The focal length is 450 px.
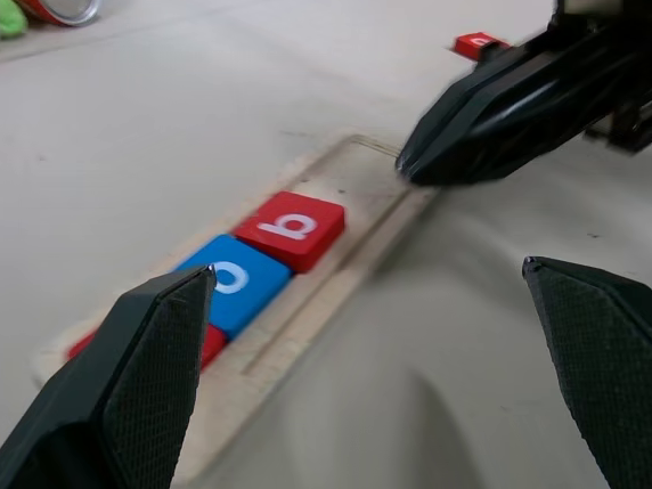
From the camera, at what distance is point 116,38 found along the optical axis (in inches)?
12.41

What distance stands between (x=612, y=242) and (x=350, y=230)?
10.8 cm

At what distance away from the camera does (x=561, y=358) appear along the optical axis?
8.8cm

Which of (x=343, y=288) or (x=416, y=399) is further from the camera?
(x=343, y=288)

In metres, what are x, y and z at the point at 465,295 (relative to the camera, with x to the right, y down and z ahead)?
(0.049, 0.018, 0.155)

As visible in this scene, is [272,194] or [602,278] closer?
[602,278]

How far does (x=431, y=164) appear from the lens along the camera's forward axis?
0.433 feet

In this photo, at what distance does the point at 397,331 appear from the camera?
142 mm

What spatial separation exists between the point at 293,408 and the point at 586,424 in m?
0.071

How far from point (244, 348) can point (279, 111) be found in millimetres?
155

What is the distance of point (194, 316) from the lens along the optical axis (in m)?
0.089

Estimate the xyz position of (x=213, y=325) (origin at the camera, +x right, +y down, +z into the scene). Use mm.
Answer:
(-32, 23, 129)

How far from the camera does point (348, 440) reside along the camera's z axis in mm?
115

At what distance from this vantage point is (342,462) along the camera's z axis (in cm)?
11.1

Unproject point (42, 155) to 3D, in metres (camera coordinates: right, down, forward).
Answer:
(-0.127, -0.040, 0.202)

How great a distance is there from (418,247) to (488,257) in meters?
0.027

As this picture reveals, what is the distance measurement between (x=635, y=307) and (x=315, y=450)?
0.261 ft

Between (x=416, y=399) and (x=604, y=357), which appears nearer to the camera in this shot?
(x=604, y=357)

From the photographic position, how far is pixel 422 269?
163 millimetres

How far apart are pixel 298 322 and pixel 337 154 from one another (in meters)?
0.102

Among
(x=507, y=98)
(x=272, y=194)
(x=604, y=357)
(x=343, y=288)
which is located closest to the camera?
(x=604, y=357)

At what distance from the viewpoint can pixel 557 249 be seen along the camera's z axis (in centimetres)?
17.5

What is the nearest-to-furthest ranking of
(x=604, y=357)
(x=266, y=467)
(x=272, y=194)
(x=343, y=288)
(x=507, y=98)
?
(x=604, y=357)
(x=266, y=467)
(x=507, y=98)
(x=343, y=288)
(x=272, y=194)
